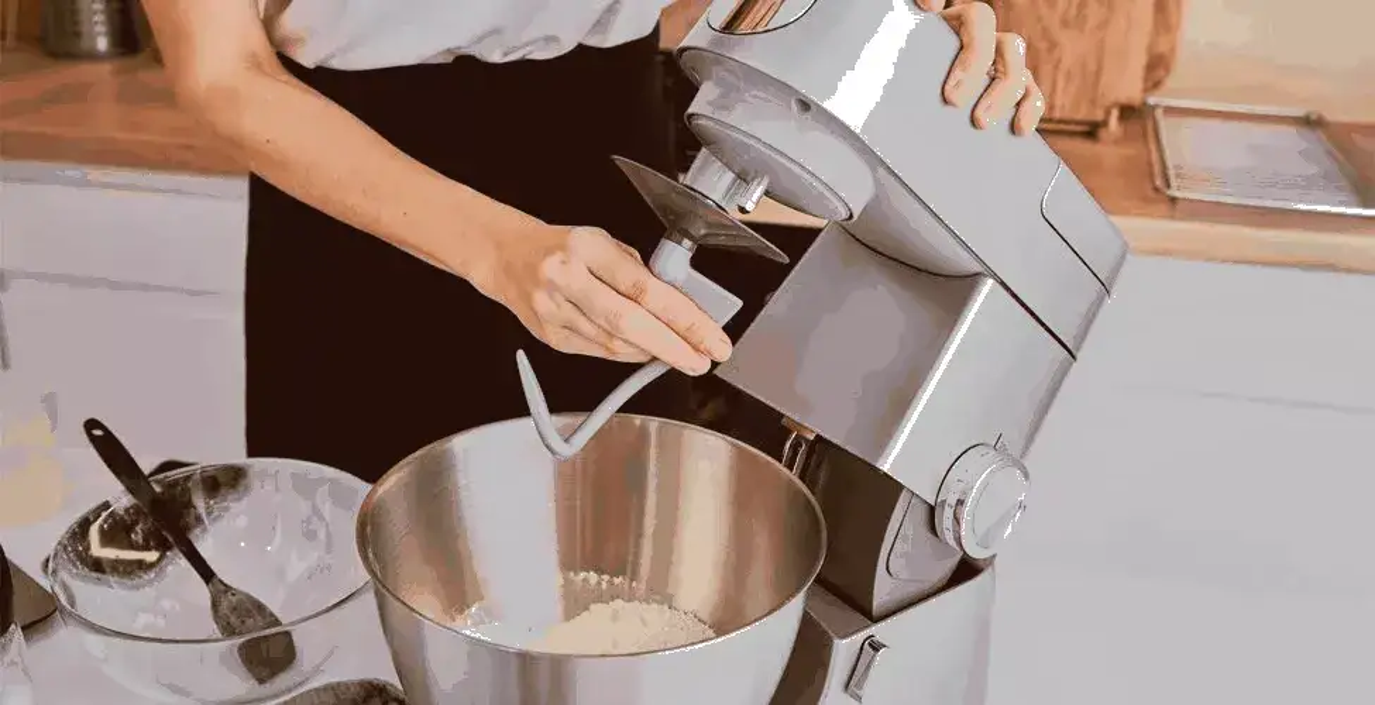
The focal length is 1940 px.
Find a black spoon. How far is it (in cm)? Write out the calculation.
Pixel: (223, 594)
Edges: (88, 419), (282, 670)
Apparent size = sqrt((282 - 88)^2 + (670 - 419)^2) = 317 px
Physical size ≈ 17.5 cm
Depth = focal length * physical size / apparent size = 1940 * 17.5 / 317 = 107.1 cm
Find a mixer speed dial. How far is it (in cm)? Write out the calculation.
Pixel: (982, 501)
Edges: (962, 550), (1001, 451)
Apparent size = sqrt((1001 - 962)^2 + (550 - 451)^2) = 106 px
Physical size ≈ 5.5 cm
Depth = focal length * physical size / apparent size = 1940 * 5.5 / 106 = 100.7 cm
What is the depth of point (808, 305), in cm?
104.6
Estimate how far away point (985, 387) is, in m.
1.01
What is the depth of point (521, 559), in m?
1.06
